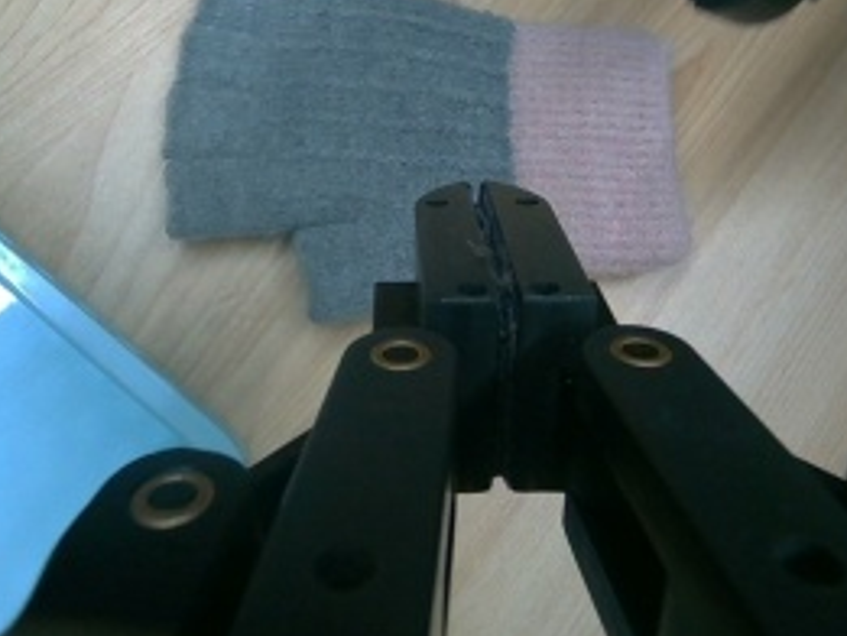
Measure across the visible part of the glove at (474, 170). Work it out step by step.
True size ≈ 16.4 cm
Edges: (166, 127), (680, 199)
Size in the image = √((680 − 166)² + (199 − 127)²) = 519 px
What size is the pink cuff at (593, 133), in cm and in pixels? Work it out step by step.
True size ≈ 8.4 cm
Edges: (580, 29), (612, 273)
Size in the image = √((612 − 580)² + (273 − 29)²) = 246 px
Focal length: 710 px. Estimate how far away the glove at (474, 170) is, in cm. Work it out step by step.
Depth = focal length × true size / size in the image = 710 × 16.4 / 519 = 22.4 cm
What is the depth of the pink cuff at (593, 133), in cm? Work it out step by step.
Depth = focal length × true size / size in the image = 710 × 8.4 / 246 = 24.2 cm
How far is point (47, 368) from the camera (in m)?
0.197
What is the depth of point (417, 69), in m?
0.226
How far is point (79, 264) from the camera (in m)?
0.206
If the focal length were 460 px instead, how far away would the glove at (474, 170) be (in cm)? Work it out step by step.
Depth = focal length × true size / size in the image = 460 × 16.4 / 519 = 14.5 cm
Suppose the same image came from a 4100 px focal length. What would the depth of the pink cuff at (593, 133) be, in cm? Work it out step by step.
Depth = focal length × true size / size in the image = 4100 × 8.4 / 246 = 140.0 cm
